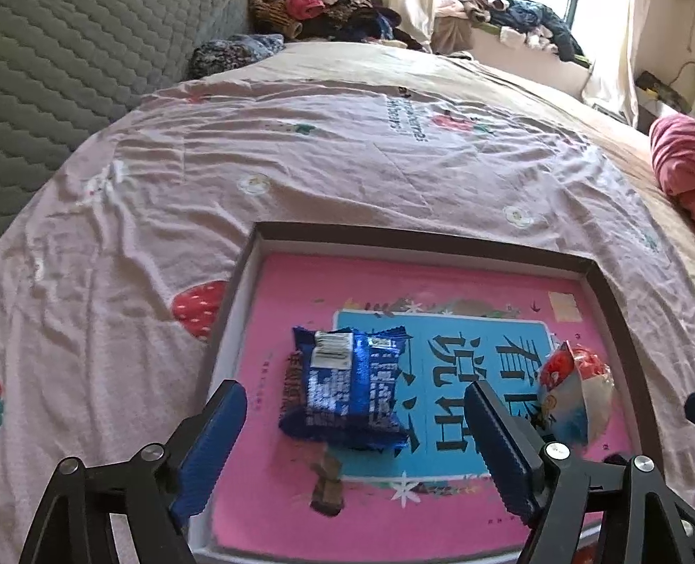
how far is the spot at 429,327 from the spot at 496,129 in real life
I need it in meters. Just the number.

0.44

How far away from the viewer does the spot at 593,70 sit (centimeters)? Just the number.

168

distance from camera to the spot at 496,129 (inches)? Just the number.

19

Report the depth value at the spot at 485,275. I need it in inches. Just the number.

10

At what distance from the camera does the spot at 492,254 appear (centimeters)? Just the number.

25

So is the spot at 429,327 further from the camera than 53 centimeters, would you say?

No.

